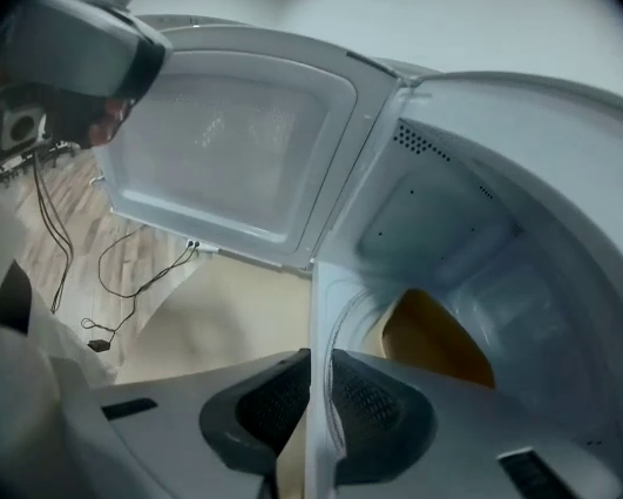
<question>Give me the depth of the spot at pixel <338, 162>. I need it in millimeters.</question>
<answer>The camera is 148 millimeters from the spot at pixel <338, 162>.</answer>
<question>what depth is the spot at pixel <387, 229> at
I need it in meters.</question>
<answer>0.209 meters, roughly.</answer>
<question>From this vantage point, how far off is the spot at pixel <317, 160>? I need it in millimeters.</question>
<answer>It's roughly 150 millimeters from the lens.</answer>
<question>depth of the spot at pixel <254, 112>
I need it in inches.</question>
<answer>The spot at pixel <254, 112> sits about 5.0 inches away.</answer>
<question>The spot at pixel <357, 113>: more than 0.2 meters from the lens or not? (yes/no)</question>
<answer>no</answer>
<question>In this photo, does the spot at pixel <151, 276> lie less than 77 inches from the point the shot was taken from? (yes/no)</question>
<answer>yes</answer>
